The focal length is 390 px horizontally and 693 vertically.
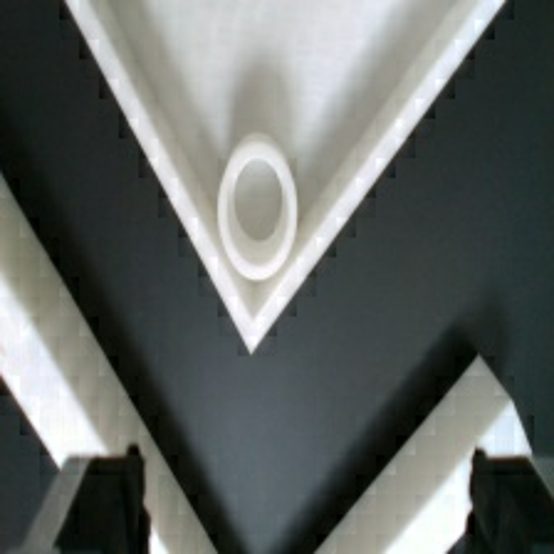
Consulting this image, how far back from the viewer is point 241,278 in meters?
0.171

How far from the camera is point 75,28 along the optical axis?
17.2 cm

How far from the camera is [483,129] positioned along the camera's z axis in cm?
18.9

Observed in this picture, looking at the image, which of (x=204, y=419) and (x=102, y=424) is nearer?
(x=102, y=424)

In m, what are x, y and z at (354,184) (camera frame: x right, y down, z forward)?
(0.030, -0.020, 0.160)

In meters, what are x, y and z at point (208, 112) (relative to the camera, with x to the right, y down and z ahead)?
(-0.033, -0.041, 0.177)

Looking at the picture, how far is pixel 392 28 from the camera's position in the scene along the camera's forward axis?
173mm

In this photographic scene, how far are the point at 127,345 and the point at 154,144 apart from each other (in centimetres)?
7.1

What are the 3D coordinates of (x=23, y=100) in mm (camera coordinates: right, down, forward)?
(-116, -44, 176)

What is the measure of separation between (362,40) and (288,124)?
0.127 ft

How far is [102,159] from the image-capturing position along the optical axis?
182 millimetres

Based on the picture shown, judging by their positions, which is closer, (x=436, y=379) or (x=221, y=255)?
(x=221, y=255)

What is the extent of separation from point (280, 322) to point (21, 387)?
0.118 m

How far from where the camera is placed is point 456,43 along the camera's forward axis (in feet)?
0.503

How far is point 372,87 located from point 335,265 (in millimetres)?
51

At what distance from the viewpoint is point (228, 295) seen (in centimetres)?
16.6

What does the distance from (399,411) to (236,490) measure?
92mm

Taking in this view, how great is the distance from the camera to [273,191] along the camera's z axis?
18.5 cm

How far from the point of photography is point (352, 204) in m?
0.161

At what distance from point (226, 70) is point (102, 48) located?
0.050m

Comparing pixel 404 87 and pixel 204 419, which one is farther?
pixel 204 419
